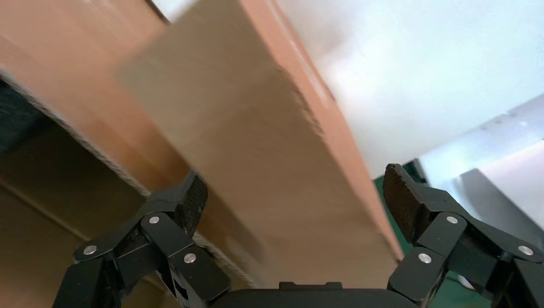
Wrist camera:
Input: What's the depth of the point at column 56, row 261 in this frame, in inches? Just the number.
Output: 15
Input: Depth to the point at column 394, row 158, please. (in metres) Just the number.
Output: 0.42
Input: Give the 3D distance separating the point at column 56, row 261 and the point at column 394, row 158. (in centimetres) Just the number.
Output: 50
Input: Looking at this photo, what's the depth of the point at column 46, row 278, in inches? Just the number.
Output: 14
